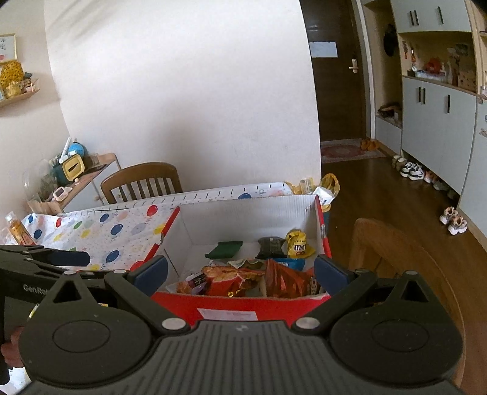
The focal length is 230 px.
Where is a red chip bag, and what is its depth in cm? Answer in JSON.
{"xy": [227, 281], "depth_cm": 31.0}
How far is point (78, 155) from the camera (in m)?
1.144
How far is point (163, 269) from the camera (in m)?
0.113
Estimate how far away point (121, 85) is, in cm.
108.8
